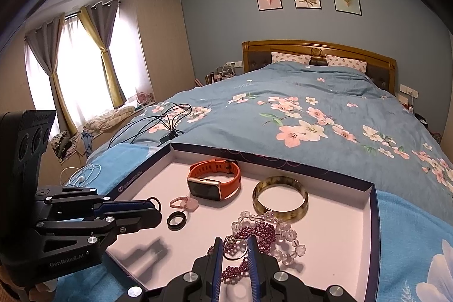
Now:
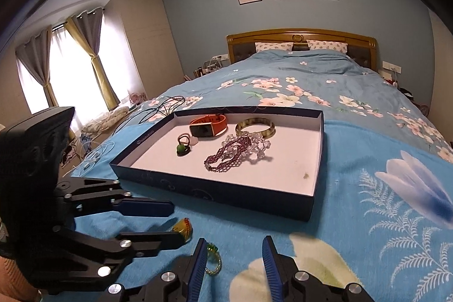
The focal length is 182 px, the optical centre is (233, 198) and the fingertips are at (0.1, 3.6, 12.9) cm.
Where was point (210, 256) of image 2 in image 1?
out of view
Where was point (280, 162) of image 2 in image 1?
[314, 275]
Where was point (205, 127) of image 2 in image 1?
[210, 186]
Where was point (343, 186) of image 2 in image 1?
out of view
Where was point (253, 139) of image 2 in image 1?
[278, 229]
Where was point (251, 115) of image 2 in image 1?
[276, 172]
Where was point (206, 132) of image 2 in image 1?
[211, 191]
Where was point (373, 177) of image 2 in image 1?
[414, 297]
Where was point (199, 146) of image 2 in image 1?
[199, 216]
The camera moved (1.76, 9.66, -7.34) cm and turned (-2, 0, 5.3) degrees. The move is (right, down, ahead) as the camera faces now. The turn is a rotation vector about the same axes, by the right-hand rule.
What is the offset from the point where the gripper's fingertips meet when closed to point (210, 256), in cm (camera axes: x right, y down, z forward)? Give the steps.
Match in image 1: out of view, so can't triangulate
Depth ≈ 14.4 cm
Right of the camera ≈ -1.9 cm
Down from the camera ≈ 4.8 cm
From the fingertips = (right, down, depth) - fingertips = (-1.9, 4.8, 14.4) - (0.1, 3.6, 12.9) = (-2.0, 1.2, 1.5) cm
Between the fingers? maybe
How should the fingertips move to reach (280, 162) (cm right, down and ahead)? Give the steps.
Match in image 1: (314, 275)
Lens distortion: too large to triangulate
Depth ≈ 21.0 cm
Right of the camera ≈ 5.5 cm
Down from the camera ≈ -4.3 cm
From the fingertips = (right, down, depth) - fingertips = (5.5, -4.3, 21.0) - (0.1, 3.6, 12.9) = (5.4, -7.9, 8.1) cm
Between the fingers? no
